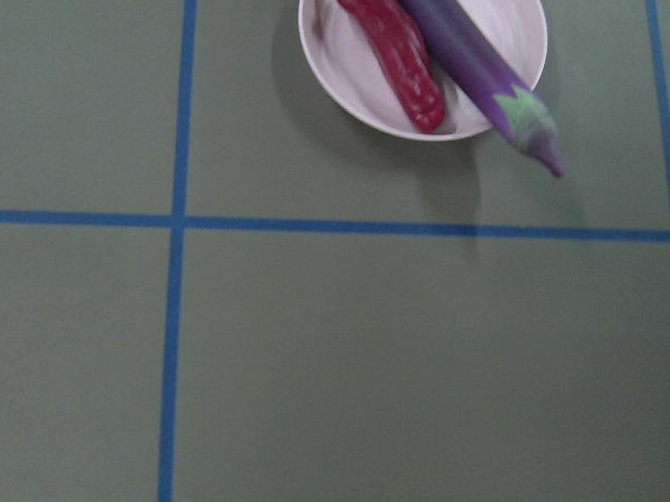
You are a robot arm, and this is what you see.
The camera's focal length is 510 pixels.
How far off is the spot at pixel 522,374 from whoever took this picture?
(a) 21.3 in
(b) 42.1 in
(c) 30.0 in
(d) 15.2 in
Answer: d
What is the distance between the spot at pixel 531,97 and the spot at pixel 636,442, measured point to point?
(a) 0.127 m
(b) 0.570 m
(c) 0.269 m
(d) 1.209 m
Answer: c
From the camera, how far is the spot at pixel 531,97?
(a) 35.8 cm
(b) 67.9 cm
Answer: a
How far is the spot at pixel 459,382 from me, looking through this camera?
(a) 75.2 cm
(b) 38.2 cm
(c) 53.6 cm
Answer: b
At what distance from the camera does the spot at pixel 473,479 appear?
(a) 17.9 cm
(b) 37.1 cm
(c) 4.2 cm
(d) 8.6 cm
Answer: b
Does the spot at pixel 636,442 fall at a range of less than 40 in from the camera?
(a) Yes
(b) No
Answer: a
